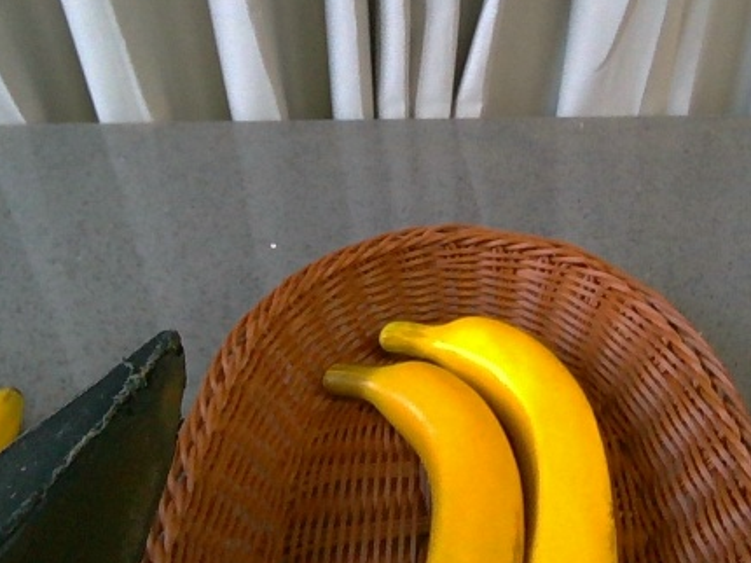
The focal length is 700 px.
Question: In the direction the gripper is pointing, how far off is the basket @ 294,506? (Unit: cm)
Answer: Approx. 13.0 centimetres.

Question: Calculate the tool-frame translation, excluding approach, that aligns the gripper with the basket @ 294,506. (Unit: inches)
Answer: You'd move 2.5 inches to the left and 8.4 inches down.

